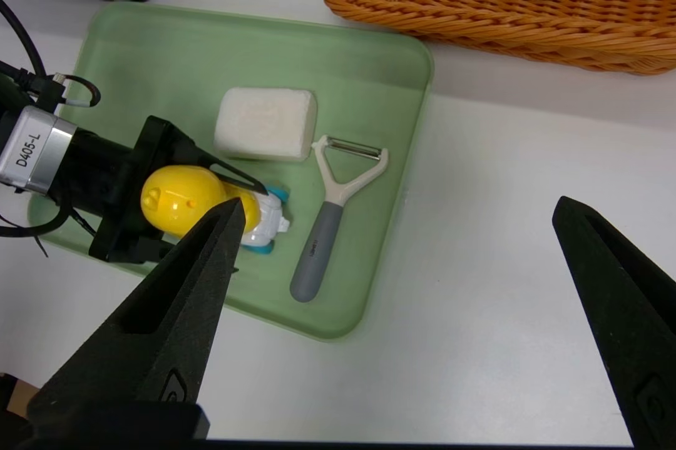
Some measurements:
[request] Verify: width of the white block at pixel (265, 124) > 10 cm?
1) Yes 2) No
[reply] 2) No
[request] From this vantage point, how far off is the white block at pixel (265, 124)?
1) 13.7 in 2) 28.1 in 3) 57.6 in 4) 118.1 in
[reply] 1) 13.7 in
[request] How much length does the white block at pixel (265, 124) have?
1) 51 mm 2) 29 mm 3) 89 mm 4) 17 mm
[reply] 3) 89 mm
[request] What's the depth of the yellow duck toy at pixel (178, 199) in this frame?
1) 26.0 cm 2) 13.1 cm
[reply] 1) 26.0 cm
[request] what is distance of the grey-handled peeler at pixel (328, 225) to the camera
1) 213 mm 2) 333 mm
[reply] 2) 333 mm
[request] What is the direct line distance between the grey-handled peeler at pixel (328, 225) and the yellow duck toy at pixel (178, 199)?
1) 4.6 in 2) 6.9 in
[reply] 1) 4.6 in
